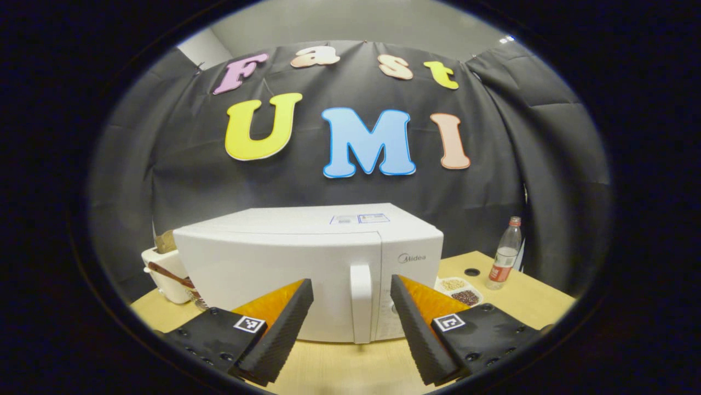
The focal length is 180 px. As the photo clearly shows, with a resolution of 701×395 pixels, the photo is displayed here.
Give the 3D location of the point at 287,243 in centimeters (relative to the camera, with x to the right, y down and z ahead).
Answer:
(-7.2, 5.3, 18.3)

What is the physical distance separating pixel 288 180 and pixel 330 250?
20.41 inches

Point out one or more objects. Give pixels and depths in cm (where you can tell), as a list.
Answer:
- white microwave [285,263]: 18.5 cm
- plastic bottle [506,252]
- white toaster [170,287]

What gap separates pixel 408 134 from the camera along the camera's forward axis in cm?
67.6

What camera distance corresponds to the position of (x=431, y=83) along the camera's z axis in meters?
0.665

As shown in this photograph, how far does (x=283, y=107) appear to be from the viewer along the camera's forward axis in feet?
1.961

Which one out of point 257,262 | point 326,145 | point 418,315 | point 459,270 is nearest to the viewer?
point 418,315

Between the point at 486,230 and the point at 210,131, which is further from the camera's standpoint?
the point at 486,230

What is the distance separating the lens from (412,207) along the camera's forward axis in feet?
2.219

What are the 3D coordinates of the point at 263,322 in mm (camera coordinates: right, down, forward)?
(-48, 76, 64)

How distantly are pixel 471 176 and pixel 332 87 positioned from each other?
798 millimetres

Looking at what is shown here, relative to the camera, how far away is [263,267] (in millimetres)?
185

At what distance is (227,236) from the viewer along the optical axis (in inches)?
7.30

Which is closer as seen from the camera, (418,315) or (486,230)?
(418,315)

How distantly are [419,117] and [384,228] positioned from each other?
72.1 centimetres

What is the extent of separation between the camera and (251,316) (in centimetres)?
7.1

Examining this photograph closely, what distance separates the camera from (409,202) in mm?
677
